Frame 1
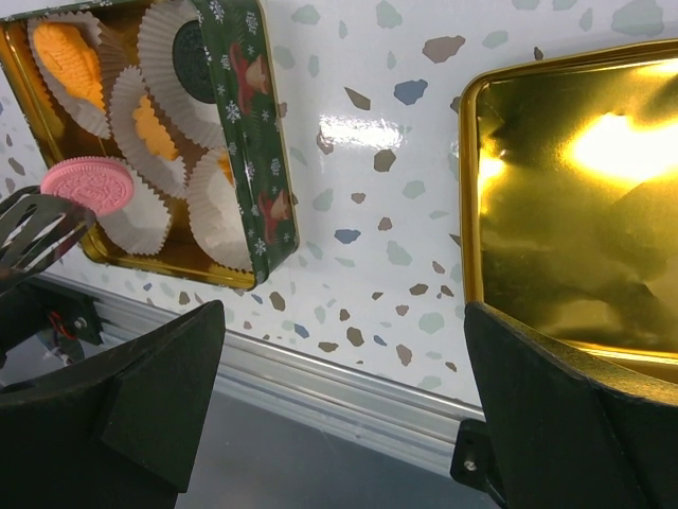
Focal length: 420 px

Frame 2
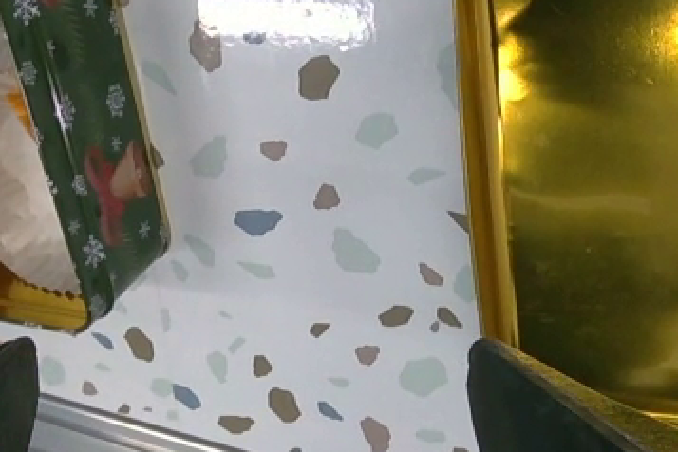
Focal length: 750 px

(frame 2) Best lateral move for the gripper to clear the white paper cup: right.
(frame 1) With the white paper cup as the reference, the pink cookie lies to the left in the picture.
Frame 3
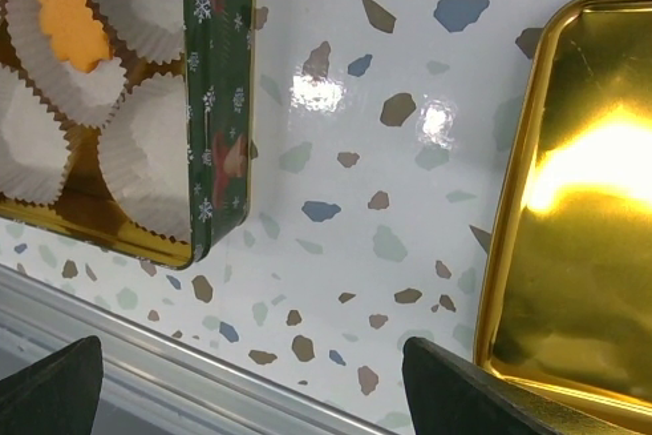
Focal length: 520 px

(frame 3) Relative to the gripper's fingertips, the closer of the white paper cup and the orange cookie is the white paper cup.
